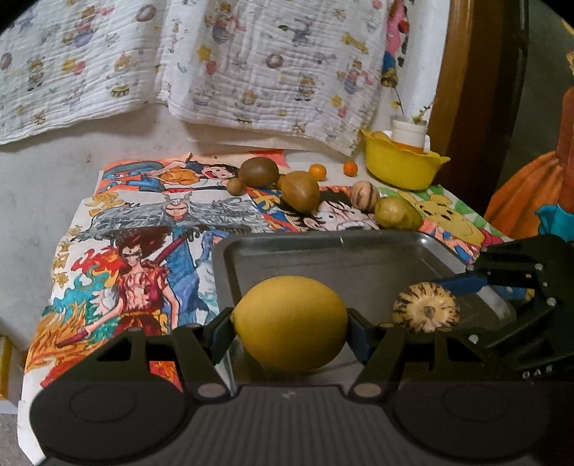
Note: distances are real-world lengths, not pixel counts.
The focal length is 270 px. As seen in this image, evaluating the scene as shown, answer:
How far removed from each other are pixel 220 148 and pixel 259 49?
221mm

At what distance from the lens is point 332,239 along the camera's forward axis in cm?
31.1

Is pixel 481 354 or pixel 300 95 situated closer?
pixel 481 354

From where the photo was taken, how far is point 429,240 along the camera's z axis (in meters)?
0.351

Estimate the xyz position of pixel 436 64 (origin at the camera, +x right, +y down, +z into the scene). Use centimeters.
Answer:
(41.1, -51.4, 52.5)

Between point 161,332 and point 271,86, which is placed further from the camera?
point 271,86

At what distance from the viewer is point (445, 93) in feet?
1.742

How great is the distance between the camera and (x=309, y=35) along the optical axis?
16.26 inches

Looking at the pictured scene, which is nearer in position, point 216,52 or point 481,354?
point 481,354

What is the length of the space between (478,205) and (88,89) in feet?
3.532

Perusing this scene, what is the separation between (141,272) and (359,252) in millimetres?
244

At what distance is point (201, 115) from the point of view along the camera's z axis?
402mm

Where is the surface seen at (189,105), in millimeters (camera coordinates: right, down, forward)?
(-167, -239, 376)

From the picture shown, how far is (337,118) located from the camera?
545mm

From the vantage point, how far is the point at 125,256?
0.223m

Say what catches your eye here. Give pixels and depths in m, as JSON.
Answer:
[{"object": "greenish fruit", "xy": [396, 213], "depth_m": 0.353}, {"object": "metal tray", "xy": [359, 258], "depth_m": 0.305}, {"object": "cartoon-printed cloth", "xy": [136, 251], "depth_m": 0.232}, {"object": "yellow bowl", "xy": [402, 169], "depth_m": 0.525}]

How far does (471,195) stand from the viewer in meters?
0.730

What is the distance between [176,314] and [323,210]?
0.271 m
